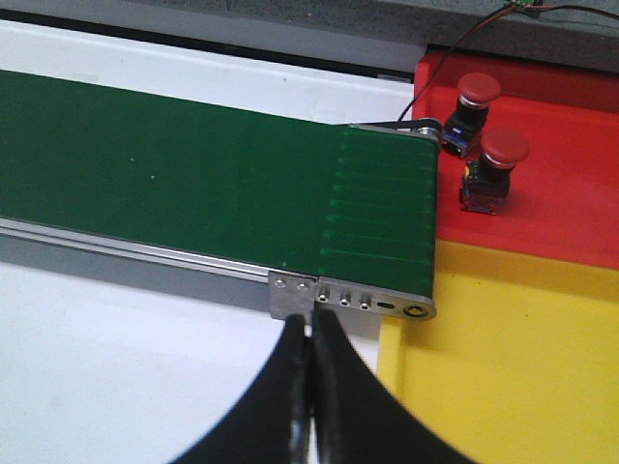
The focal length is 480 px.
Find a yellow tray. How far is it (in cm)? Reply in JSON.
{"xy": [510, 374], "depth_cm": 35.3}
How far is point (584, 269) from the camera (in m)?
0.378
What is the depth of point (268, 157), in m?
0.381
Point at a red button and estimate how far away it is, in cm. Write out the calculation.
Location: (480, 87)
Edges: (458, 81), (499, 94)
Size in pixels = sqrt((499 - 458)**2 + (94 - 81)**2) = 43 px
Physical size ~ 3.8 cm
Depth = focal length * physical size / size in pixels = 480 * 3.8 / 43 = 42.4 cm
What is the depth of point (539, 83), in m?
0.523
